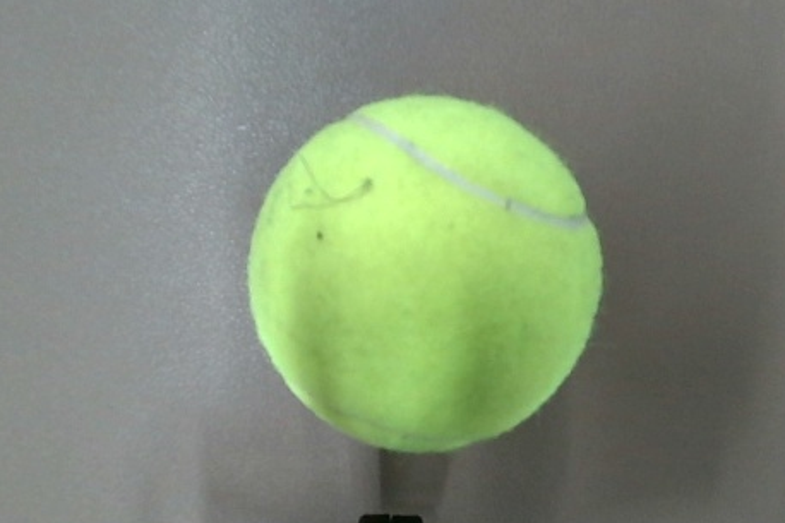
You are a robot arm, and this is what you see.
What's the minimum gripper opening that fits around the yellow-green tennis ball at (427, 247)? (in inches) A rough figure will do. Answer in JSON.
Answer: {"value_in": 2}
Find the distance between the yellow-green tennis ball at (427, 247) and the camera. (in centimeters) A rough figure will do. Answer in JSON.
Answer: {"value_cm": 10}
